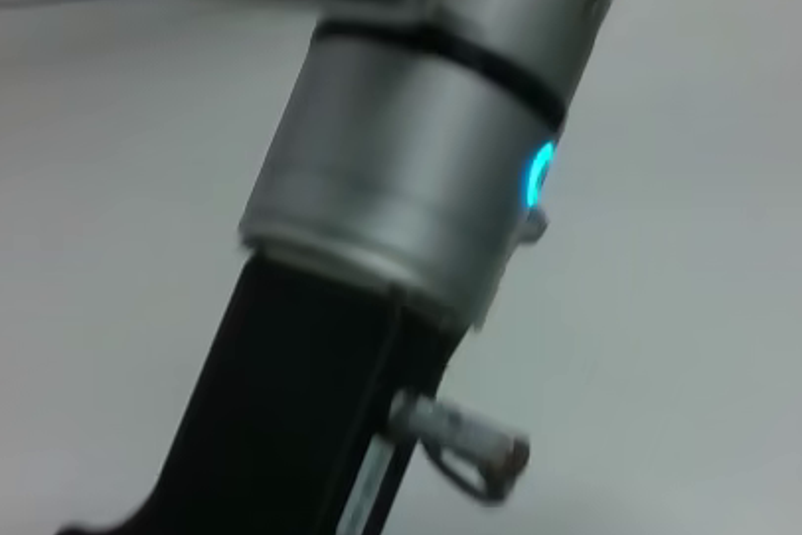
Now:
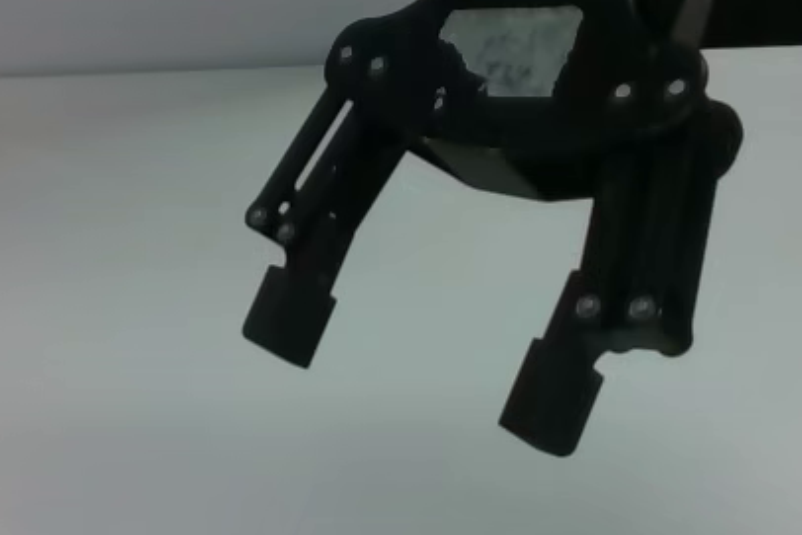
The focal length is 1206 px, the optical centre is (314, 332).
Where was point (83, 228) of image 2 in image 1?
[66, 167]
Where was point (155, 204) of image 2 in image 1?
[138, 138]
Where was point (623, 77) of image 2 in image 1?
moved
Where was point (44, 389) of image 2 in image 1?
[35, 338]
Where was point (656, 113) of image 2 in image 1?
moved
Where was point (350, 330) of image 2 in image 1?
hidden
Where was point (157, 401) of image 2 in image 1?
[150, 345]
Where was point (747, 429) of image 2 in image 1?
[758, 342]
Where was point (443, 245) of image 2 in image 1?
hidden
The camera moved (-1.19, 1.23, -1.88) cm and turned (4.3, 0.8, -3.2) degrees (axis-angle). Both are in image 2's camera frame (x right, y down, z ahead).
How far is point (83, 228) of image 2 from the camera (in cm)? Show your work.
In image 1: (66, 167)
Lens distortion: small
Corrected for the turn = (66, 167) rotated by (-4.3, -0.8, 3.2) degrees = (57, 244)
Disparity in x = 57 − 83 = -26 px
Pixels from centre = 57 − 314 = -257 px
Depth = (focal length × move right − pixels from centre × move ahead) ÷ disparity = (1206 × (-1.19) − (-257) × (-1.88)) ÷ (-26) = (-1435.14 − 483.16) ÷ (-26) = -1918.3 ÷ (-26) = 73.8 cm
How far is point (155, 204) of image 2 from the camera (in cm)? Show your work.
In image 1: (138, 138)
Lens distortion: small
Corrected for the turn = (138, 138) rotated by (-4.3, -0.8, 3.2) degrees = (131, 220)
Disparity in x = 131 − 155 = -24 px
Pixels from centre = 131 − 314 = -183 px
Depth = (focal length × move right − pixels from centre × move ahead) ÷ disparity = (1206 × (-1.19) − (-183) × (-1.88)) ÷ (-24) = (-1435.14 − 344.04) ÷ (-24) = -1779.18 ÷ (-24) = 74.1 cm
